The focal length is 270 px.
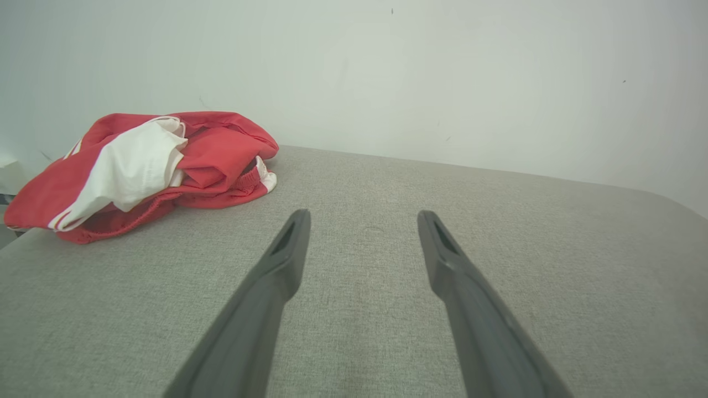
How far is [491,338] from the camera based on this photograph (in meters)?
0.06

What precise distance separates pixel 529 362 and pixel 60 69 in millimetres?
957

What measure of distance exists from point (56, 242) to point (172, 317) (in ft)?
0.55

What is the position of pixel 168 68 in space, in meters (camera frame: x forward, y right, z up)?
(0.580, -0.412, 0.316)

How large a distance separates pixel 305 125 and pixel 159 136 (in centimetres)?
42.0

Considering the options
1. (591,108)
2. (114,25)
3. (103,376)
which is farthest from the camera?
(591,108)

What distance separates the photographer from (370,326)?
20.8 centimetres

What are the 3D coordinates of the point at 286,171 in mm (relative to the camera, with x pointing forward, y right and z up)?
(387, -98, 56)

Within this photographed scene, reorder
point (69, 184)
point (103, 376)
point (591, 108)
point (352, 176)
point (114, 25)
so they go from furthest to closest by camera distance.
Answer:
point (591, 108), point (114, 25), point (352, 176), point (69, 184), point (103, 376)

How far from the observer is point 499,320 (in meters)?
0.07

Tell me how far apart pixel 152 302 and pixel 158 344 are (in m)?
0.04

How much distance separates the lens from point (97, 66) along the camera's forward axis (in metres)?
0.57

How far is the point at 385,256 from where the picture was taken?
261mm

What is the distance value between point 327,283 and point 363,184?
0.570 ft

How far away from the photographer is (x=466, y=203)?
360 mm

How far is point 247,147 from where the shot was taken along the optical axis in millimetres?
310

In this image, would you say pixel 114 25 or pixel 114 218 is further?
pixel 114 25

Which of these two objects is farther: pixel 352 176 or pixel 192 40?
pixel 192 40

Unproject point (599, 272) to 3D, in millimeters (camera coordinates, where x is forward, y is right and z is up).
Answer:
(276, 262, -67)

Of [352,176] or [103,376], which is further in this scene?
[352,176]

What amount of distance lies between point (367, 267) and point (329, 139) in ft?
1.57

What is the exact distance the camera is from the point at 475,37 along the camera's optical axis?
54.9cm

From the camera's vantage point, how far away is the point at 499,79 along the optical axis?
0.59 meters
